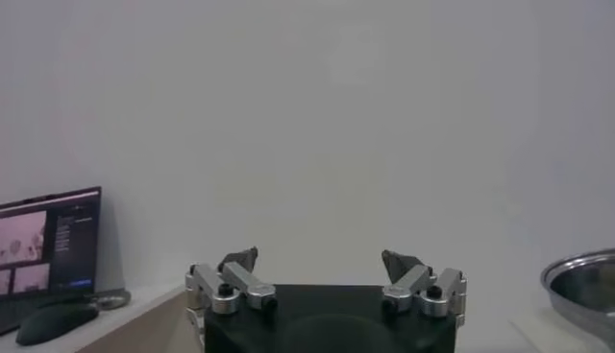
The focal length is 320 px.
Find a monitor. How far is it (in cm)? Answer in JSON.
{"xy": [47, 240], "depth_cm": 75.6}
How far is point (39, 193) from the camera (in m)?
0.809
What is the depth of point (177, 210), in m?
0.727
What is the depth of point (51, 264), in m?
0.739
